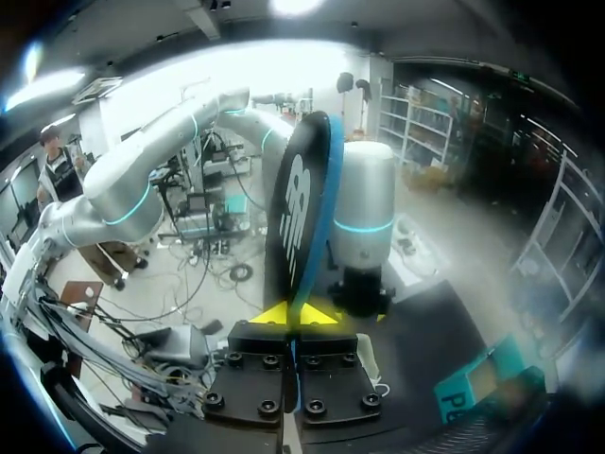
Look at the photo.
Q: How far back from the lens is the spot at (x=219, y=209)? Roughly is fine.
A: ~213 cm
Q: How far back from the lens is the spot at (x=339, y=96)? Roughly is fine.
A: ~384 cm
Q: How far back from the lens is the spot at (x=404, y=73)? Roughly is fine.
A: ~329 cm
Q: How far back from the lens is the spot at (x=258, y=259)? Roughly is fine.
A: ~179 cm
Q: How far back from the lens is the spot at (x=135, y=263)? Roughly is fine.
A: ~165 cm
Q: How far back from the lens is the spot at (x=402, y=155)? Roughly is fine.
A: ~376 cm
